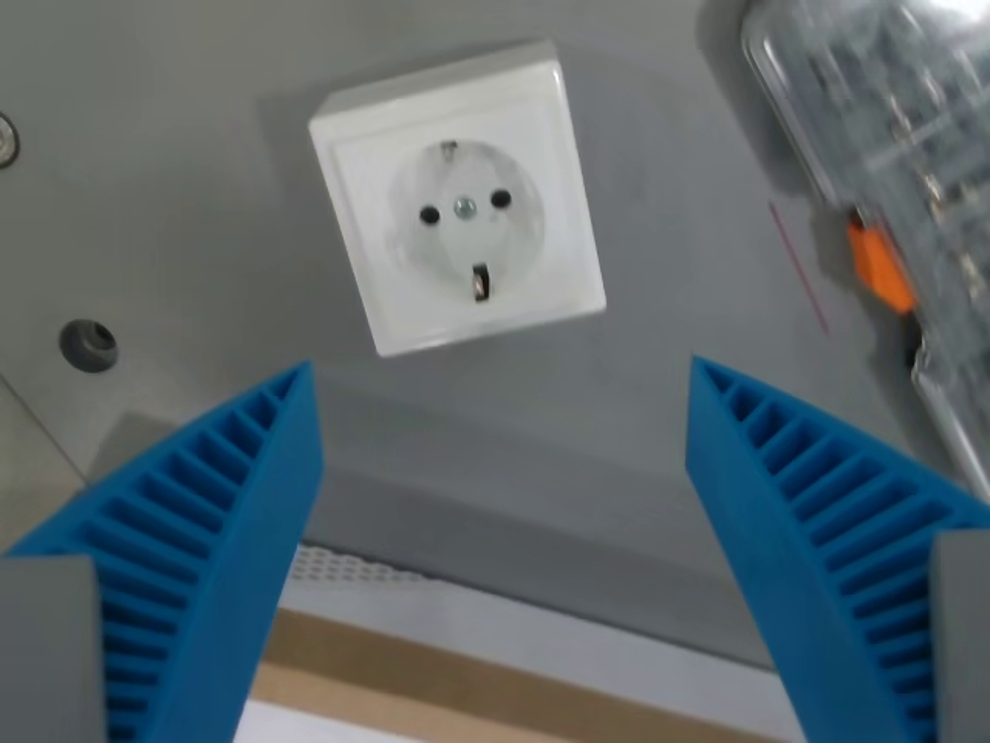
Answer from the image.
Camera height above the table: 27 cm
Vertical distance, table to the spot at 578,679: 3 cm
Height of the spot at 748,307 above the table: 0 cm
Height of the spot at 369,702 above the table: 6 cm
